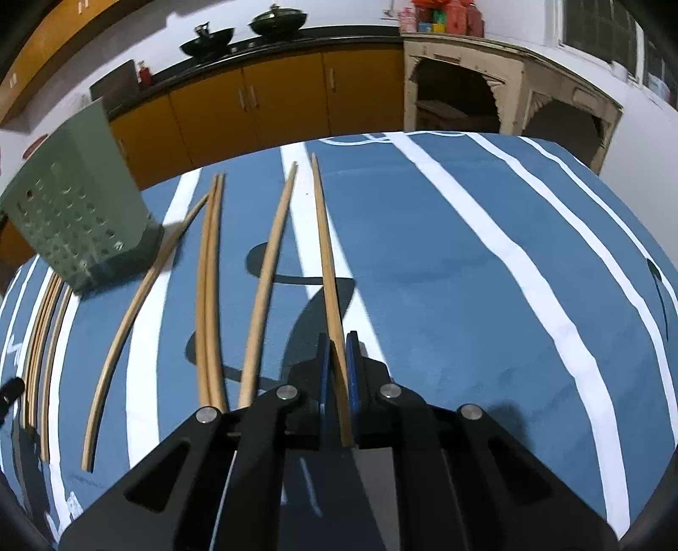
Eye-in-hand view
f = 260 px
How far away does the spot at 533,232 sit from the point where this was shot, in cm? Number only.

18.0

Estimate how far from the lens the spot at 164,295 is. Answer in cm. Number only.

16.2

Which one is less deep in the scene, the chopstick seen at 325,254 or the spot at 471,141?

chopstick seen at 325,254

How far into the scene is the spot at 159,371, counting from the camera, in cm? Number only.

12.5

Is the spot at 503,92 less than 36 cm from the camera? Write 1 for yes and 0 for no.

0

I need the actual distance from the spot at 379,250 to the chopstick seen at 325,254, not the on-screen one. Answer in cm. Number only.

3.6

